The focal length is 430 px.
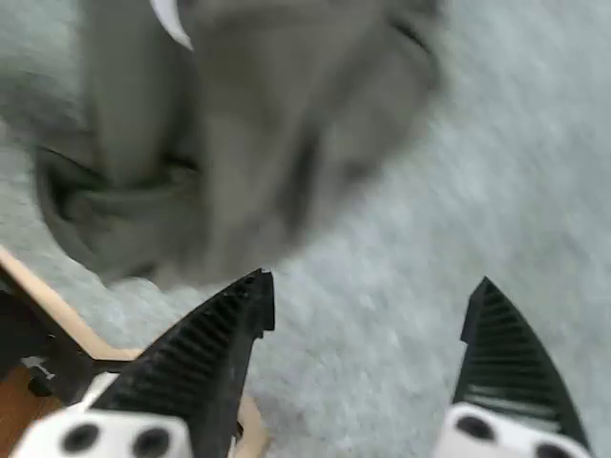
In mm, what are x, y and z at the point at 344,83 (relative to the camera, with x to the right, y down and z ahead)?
(19, -61, 190)

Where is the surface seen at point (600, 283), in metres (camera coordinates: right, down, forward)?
(0.159, 0.032, 0.231)

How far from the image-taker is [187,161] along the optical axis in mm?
210

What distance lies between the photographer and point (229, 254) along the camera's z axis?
0.229 meters

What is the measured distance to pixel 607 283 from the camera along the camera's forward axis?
0.756 ft

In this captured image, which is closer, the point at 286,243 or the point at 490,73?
the point at 490,73

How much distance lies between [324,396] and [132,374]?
20.6 centimetres

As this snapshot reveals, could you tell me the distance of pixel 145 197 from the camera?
0.713ft

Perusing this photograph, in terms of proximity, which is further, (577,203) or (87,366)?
(87,366)

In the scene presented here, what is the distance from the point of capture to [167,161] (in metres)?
0.210

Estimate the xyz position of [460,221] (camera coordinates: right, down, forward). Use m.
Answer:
(0.080, -0.001, 0.217)

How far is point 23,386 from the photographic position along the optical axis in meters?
0.274

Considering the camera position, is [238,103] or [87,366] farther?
[87,366]

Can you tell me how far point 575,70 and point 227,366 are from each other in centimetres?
18.9

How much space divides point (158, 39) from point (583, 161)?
200 mm

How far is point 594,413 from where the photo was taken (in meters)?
0.272

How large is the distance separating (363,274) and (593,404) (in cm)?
17.5

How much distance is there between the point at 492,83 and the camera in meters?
0.189

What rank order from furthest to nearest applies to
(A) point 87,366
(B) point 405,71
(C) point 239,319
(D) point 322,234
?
(A) point 87,366 → (D) point 322,234 → (B) point 405,71 → (C) point 239,319

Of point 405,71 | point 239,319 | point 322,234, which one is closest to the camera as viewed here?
point 239,319

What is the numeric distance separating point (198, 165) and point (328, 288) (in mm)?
95

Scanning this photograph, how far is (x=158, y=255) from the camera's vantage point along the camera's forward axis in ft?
0.759

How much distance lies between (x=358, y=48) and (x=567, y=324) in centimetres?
19.0
